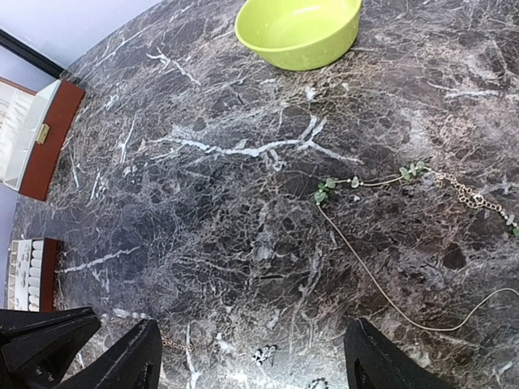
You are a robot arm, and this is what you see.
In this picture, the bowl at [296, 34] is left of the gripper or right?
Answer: In the photo, the bowl at [296, 34] is found to the right of the gripper.
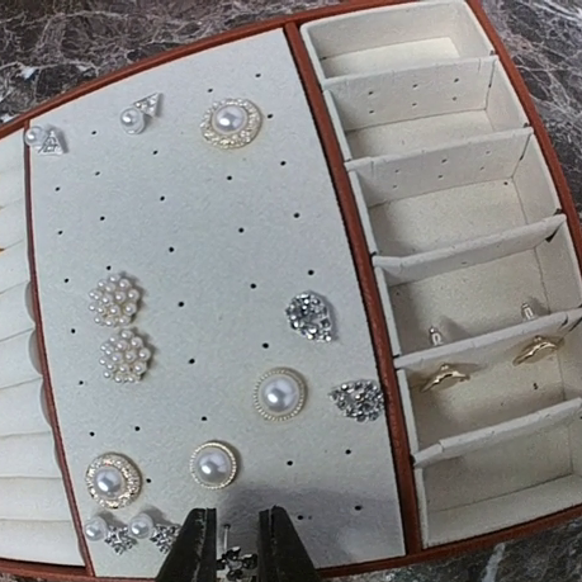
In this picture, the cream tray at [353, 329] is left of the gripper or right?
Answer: In the photo, the cream tray at [353, 329] is found to the right of the gripper.
